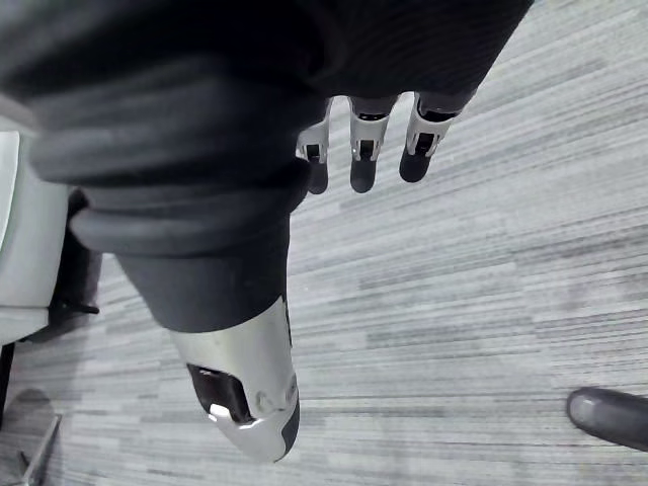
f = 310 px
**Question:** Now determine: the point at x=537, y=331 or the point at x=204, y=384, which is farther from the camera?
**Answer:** point at x=537, y=331

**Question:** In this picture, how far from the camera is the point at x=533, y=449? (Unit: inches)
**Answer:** 17.7

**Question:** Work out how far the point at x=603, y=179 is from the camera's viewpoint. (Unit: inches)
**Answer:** 18.9

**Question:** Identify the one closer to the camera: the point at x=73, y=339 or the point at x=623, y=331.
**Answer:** point at x=623, y=331

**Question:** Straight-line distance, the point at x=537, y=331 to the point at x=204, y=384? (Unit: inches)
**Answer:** 22.0

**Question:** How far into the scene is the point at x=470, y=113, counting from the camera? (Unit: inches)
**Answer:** 24.1

